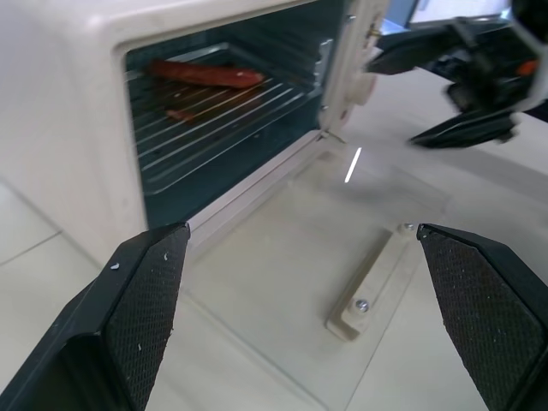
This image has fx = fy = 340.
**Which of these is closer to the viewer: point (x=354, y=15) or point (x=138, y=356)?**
point (x=138, y=356)

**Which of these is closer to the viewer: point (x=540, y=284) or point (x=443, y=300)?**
point (x=540, y=284)

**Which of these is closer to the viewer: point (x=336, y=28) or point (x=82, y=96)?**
point (x=82, y=96)

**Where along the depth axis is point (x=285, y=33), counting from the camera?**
0.339m

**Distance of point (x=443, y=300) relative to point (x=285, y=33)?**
0.320m

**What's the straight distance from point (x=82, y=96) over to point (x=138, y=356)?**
0.112m

